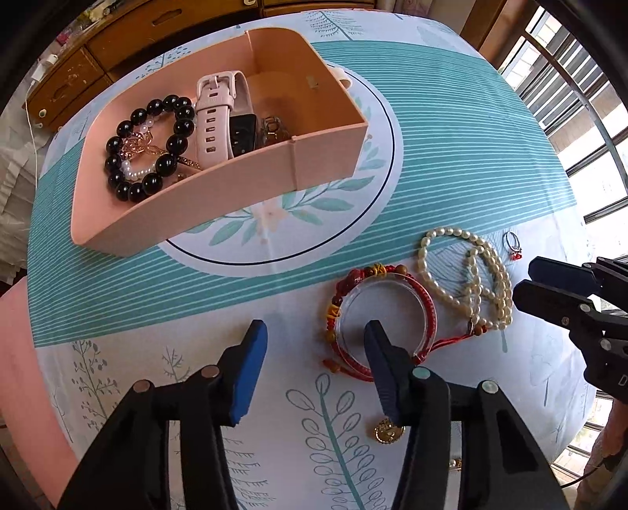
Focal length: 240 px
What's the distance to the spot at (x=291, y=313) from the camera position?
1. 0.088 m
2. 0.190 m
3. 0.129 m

3

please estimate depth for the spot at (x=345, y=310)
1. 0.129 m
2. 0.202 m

1

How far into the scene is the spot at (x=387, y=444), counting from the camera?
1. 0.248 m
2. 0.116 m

2

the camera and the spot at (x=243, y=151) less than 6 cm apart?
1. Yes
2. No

2

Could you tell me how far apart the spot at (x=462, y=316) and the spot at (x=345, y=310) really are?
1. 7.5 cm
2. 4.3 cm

1

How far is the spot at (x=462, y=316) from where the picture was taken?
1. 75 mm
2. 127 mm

2

